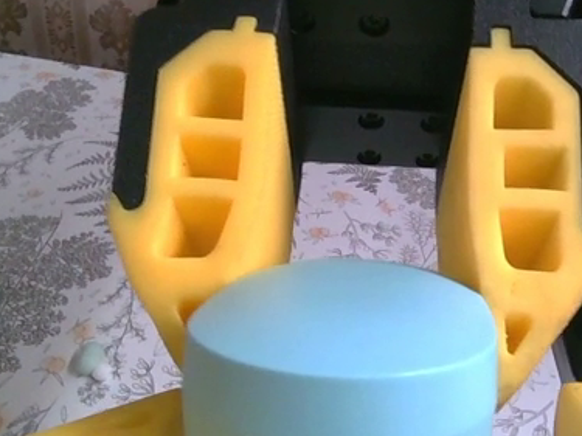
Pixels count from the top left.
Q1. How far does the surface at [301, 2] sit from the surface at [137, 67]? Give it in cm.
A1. 3.8 centimeters

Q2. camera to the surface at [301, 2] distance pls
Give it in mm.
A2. 124 millimeters

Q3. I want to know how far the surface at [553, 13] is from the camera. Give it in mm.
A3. 102 millimeters

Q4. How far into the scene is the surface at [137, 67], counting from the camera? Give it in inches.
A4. 4.2 inches

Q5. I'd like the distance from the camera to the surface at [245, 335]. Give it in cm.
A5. 6.9 centimeters

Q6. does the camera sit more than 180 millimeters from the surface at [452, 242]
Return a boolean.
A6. False

